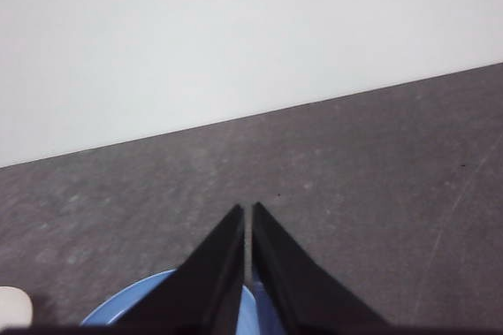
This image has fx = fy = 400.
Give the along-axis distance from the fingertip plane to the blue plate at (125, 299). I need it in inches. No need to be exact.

8

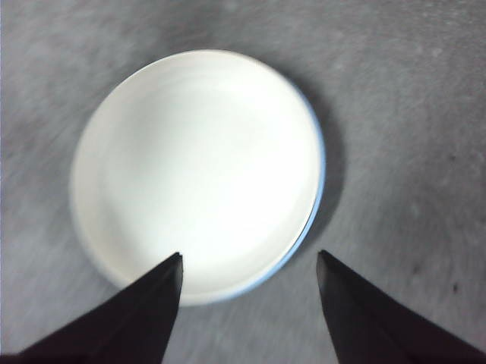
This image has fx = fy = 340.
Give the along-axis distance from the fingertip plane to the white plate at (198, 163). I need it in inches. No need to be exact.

7

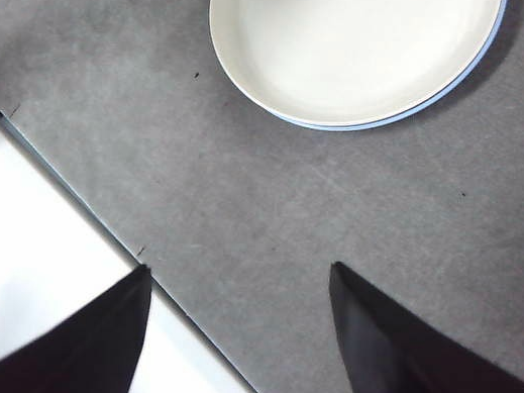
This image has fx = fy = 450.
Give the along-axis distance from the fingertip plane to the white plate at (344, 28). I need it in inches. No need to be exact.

10

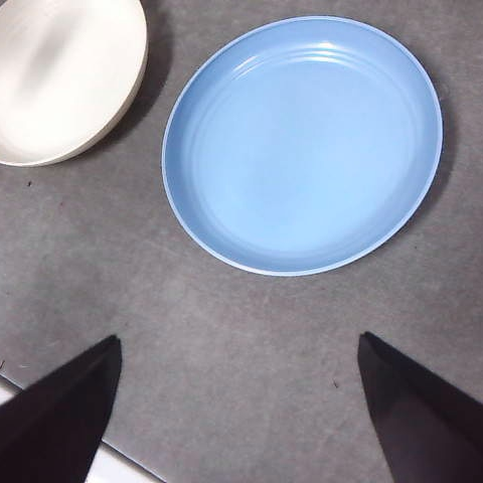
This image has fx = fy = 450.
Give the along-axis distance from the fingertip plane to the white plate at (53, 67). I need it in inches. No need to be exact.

14

